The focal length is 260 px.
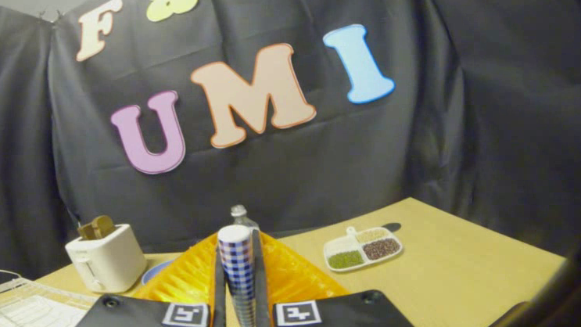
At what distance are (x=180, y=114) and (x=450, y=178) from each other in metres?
0.947

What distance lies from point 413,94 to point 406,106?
0.175 feet

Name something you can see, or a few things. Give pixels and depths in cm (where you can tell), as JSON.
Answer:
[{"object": "counter", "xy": [455, 280]}, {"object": "toaster", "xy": [105, 256], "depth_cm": 41.6}, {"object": "checkered cylinder", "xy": [237, 271]}, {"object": "orange basket", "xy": [295, 276]}, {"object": "sectioned dish", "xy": [362, 249], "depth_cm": 49.8}]

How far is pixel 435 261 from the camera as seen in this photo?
0.366 m

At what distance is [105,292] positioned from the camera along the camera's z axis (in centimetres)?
39.6

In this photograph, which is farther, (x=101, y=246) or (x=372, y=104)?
(x=372, y=104)

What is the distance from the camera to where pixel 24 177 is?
0.573 m

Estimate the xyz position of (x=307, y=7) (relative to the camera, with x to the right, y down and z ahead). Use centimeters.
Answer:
(8.9, -61.5, 74.0)

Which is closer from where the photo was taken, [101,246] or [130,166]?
[101,246]

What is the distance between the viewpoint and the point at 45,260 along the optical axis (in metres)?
0.566

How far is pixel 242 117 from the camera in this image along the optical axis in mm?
798

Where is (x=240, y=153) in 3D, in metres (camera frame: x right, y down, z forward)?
(-0.160, -0.035, 0.815)

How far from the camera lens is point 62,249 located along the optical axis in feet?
2.200

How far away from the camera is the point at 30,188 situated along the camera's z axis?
59.2 cm

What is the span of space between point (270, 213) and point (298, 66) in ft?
1.822

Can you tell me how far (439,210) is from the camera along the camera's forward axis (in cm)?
57.2

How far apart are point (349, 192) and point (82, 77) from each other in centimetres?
115.2
